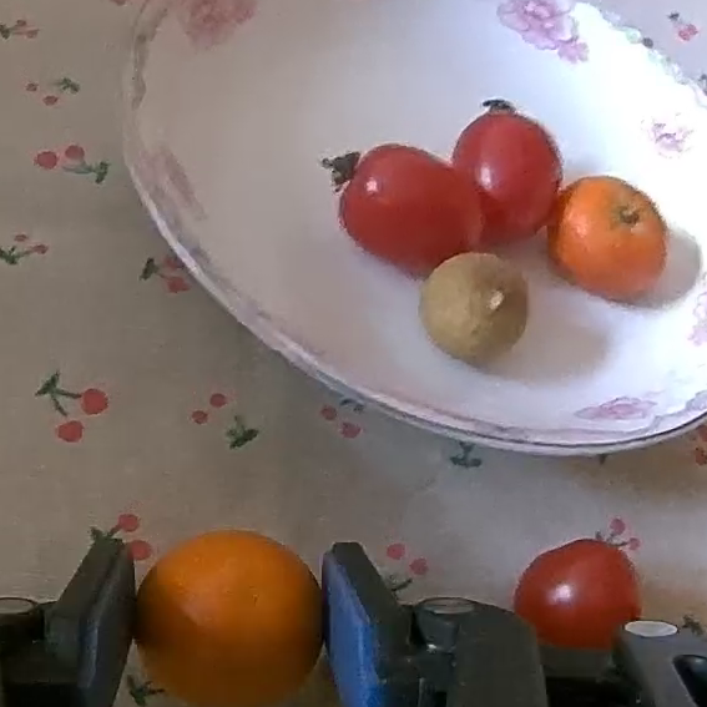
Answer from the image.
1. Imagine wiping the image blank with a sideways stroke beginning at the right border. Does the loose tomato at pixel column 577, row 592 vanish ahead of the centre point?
yes
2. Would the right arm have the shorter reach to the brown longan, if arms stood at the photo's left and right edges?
yes
